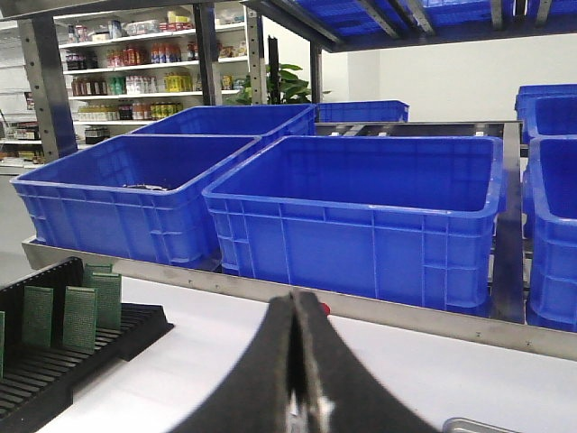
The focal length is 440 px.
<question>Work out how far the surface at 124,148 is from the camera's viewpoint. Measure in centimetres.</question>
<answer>111.3 cm</answer>
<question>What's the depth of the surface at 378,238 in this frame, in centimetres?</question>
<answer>57.0 cm</answer>
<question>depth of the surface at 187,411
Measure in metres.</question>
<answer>0.479 m</answer>
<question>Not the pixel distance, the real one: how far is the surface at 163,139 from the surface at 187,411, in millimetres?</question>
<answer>754 mm</answer>
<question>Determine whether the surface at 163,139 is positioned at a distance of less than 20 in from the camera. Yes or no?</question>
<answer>no</answer>
